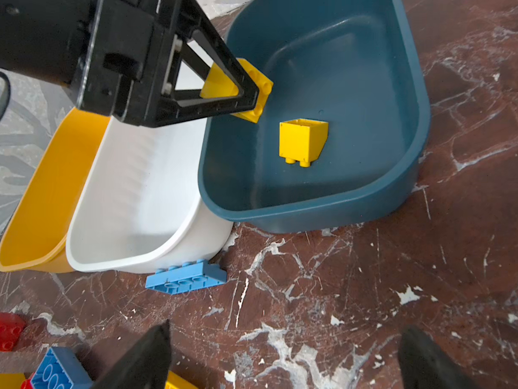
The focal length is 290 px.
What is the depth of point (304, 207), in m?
0.17
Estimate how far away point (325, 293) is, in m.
0.21
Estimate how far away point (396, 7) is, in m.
0.20
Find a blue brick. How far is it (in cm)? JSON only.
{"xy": [195, 276], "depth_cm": 22.8}
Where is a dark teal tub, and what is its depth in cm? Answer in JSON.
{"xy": [323, 33], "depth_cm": 32.3}
